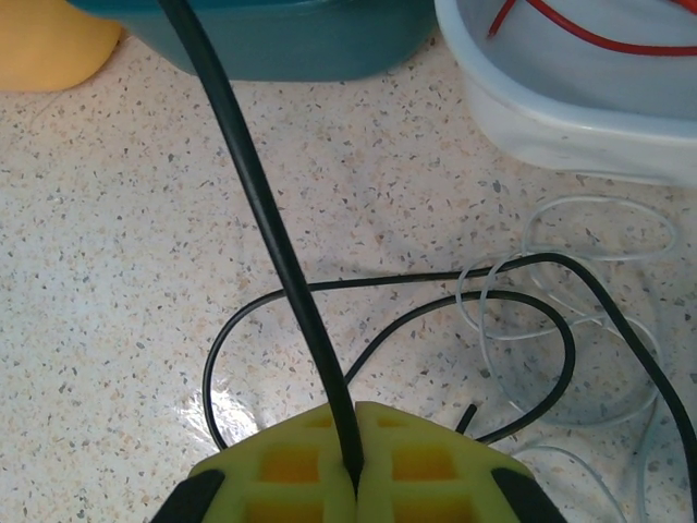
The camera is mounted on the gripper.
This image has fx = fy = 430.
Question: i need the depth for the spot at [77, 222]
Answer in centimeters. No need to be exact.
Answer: Close to 22cm.

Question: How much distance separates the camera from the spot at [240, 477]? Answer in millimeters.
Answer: Maybe 62mm.

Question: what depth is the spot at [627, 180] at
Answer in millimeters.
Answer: I'd estimate 153mm.

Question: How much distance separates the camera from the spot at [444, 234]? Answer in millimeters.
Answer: About 174mm from the camera.

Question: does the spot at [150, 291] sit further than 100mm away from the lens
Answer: Yep

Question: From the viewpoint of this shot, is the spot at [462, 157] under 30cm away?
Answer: Yep

